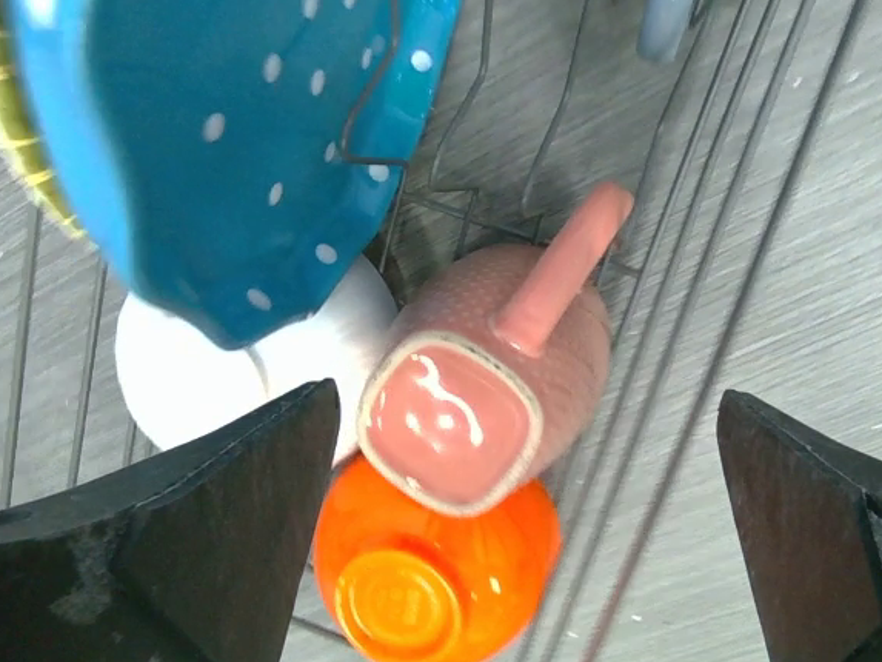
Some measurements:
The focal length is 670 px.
**Question:** If the blue plate at (199, 63) were knocked straight sideways toward the farther of the photo's left and right edges, which edge would it head for, right or left?
A) left
B) right
**Answer:** B

**Question:** If you had to point to where the blue plate at (199, 63) isn't, would you point right or left of centre?
A) right
B) left
**Answer:** A

